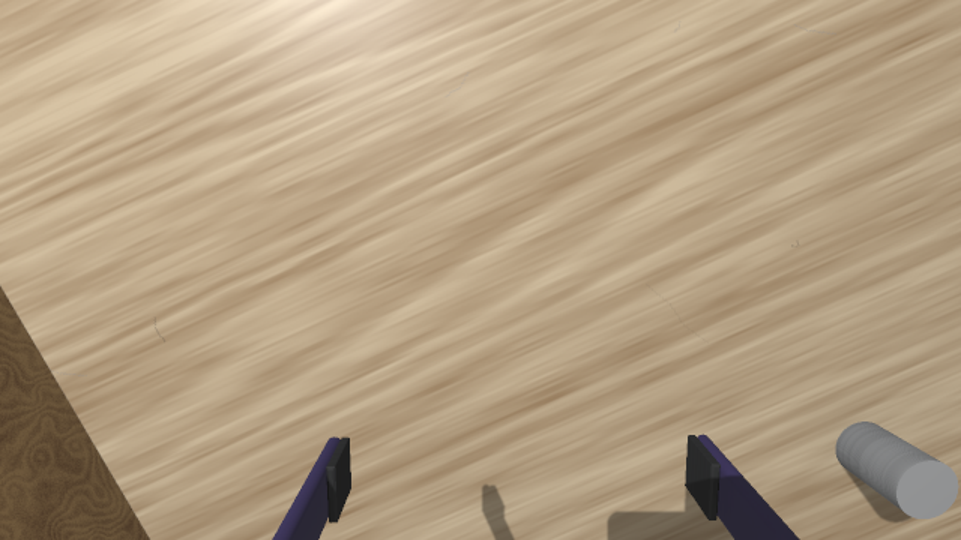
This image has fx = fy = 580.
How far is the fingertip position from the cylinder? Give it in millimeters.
209mm
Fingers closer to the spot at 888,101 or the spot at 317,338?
the spot at 317,338
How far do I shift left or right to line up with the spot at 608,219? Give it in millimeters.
52mm to the right
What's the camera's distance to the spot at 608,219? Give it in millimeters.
272mm
